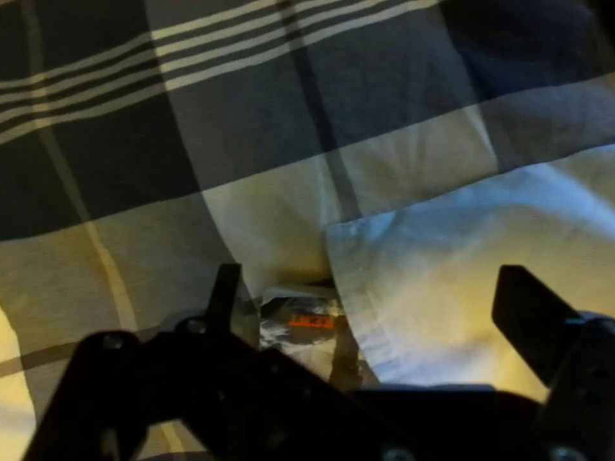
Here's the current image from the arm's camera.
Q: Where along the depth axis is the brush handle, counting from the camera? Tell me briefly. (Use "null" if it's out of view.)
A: null
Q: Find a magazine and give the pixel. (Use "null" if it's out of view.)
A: null
